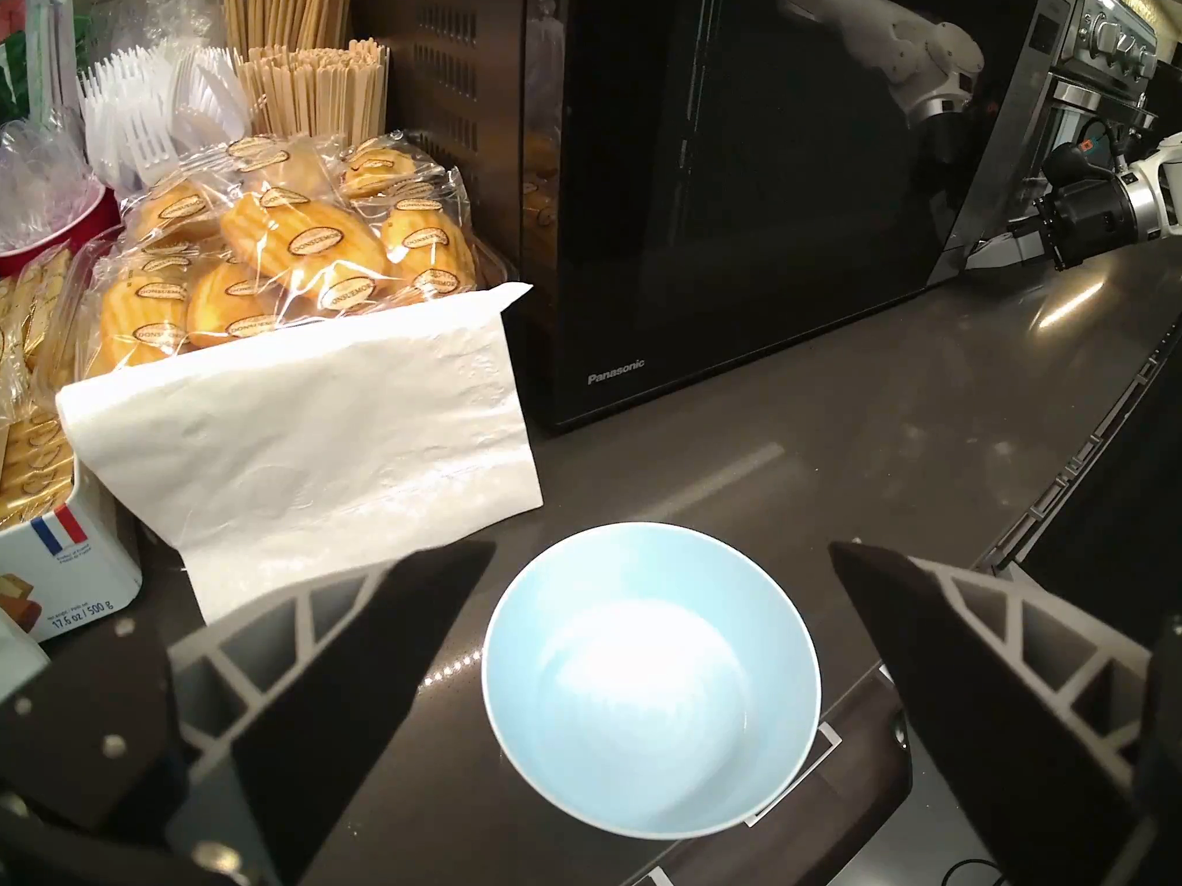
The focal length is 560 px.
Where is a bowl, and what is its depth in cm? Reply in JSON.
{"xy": [651, 680], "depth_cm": 22.9}
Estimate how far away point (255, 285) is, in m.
0.228
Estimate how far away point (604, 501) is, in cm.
30.4
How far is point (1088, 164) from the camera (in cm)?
48.9
